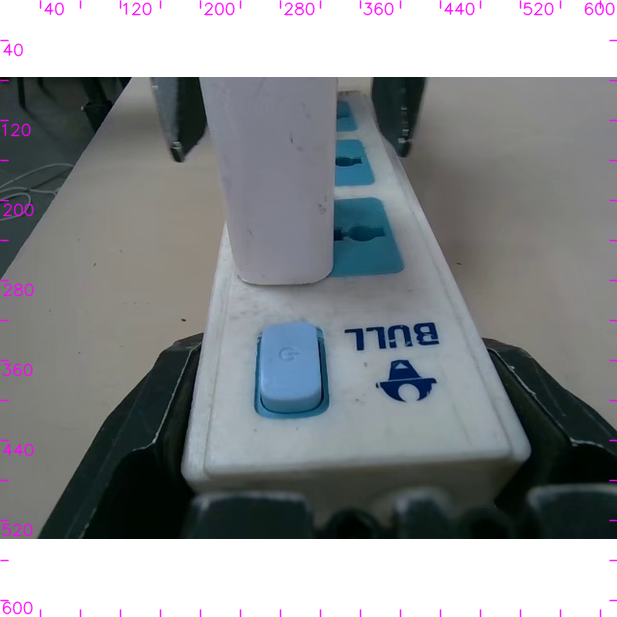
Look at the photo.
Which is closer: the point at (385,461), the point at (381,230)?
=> point at (385,461)
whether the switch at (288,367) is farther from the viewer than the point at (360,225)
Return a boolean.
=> false
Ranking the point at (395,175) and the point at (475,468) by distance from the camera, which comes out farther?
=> point at (395,175)
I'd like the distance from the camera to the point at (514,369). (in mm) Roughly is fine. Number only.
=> 72
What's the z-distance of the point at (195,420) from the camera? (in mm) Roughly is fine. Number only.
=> 64
